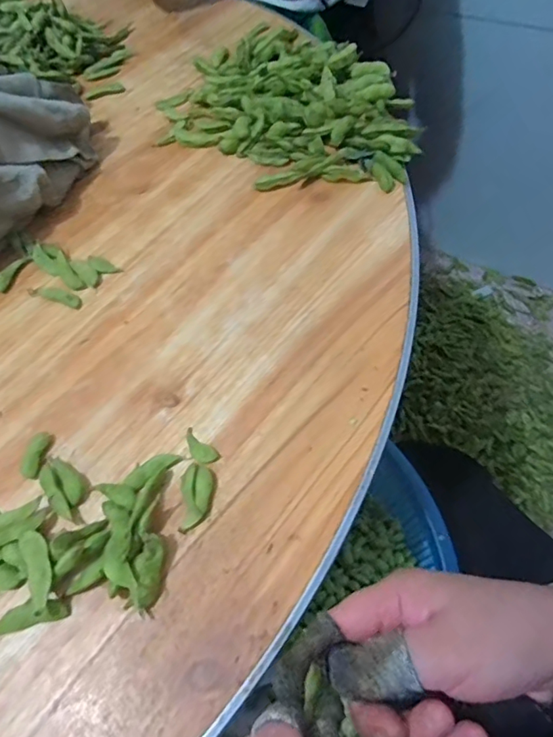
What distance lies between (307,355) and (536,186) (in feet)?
3.784

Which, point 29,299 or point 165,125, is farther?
point 165,125

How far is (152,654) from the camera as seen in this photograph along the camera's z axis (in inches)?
11.09

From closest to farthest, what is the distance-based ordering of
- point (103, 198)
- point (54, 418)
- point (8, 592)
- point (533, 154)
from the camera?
point (8, 592)
point (54, 418)
point (103, 198)
point (533, 154)

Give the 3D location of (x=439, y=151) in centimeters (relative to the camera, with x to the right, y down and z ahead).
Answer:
(42.3, -56.5, 128.3)

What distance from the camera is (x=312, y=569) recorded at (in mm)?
299

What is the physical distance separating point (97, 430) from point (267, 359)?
0.134m

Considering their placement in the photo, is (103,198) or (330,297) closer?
(330,297)

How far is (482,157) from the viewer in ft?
4.069

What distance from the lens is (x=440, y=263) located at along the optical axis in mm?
1427

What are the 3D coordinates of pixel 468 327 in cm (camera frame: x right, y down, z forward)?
(47.3, -10.1, 121.5)

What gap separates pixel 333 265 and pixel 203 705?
32.0 centimetres

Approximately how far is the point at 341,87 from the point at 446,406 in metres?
0.705

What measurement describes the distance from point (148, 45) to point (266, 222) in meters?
0.369

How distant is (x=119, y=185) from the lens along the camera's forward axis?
0.493m

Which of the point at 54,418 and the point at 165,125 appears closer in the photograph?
the point at 54,418

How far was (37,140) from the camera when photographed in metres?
0.444

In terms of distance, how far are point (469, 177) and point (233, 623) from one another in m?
1.334

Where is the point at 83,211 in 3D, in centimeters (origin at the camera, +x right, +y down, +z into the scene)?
(-18.7, -15.1, 47.6)

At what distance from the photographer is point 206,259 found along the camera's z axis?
1.414 feet

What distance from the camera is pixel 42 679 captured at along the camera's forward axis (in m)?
0.279

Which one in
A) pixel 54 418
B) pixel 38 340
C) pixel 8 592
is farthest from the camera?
pixel 38 340

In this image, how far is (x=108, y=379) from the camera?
14.75 inches
